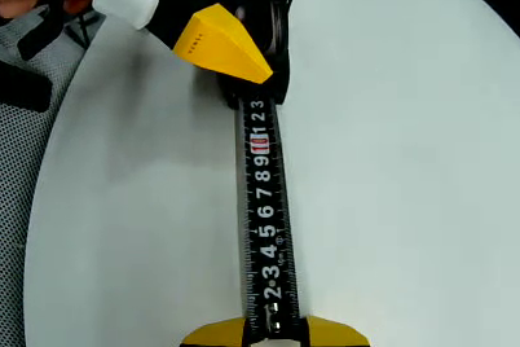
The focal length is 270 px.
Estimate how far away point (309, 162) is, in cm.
15.7
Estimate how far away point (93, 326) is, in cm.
12.0
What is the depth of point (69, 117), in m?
0.18
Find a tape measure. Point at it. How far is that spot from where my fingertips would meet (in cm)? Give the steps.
Where the fingertips would meet: pixel (283, 306), depth: about 12.5 cm
Tape measure: pixel (270, 302), depth: about 11.0 cm
Forward = object depth - fingertip depth = 11.0 - 12.5 = -1.5 cm
Right of the fingertips: about -0.6 cm
Down from the fingertips: about -1.0 cm
Distance = sqrt(forward^2 + right^2 + down^2) = sqrt((-1.5)^2 + (-0.6)^2 + (-1.0)^2) = 1.9 cm
